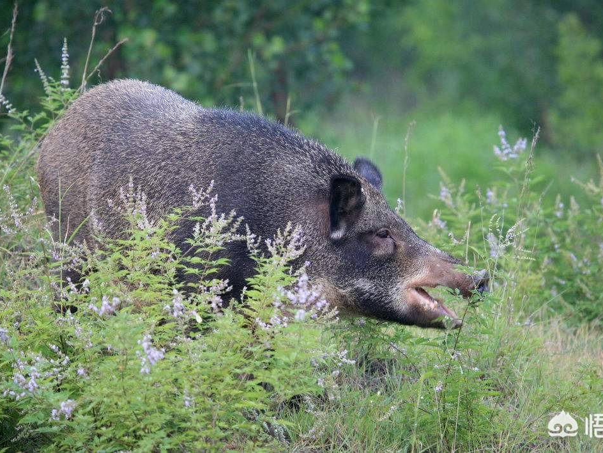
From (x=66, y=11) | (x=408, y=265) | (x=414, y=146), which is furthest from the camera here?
(x=414, y=146)

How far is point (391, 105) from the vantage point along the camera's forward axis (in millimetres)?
55722

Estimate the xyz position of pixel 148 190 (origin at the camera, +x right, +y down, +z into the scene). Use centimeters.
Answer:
(-92, -21, 1036)

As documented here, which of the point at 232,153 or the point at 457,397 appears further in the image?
the point at 232,153

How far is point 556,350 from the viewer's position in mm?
11248

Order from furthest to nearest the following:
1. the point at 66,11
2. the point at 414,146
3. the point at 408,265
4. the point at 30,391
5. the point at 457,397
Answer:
the point at 414,146, the point at 66,11, the point at 408,265, the point at 457,397, the point at 30,391

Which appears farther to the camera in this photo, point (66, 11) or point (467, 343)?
point (66, 11)

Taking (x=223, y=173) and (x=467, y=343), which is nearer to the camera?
(x=467, y=343)

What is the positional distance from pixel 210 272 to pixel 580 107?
3002 centimetres

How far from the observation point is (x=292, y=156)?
34.3 feet

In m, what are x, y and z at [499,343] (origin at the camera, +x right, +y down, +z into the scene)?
(1.15, 0.68, 10.07)

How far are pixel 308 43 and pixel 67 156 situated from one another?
12341 mm

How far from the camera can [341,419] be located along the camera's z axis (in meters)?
8.84

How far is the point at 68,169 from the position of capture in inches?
440

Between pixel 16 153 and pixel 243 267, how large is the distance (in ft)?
10.0

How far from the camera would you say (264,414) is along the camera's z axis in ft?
25.0

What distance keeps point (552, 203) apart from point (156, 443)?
2362cm

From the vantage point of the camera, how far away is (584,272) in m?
12.9

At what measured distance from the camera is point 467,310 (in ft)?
27.5

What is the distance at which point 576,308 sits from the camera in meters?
12.6

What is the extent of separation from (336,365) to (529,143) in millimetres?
33955

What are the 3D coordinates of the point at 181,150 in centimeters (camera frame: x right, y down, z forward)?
(-73, -47, 1055)

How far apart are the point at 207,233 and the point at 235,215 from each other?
183 cm
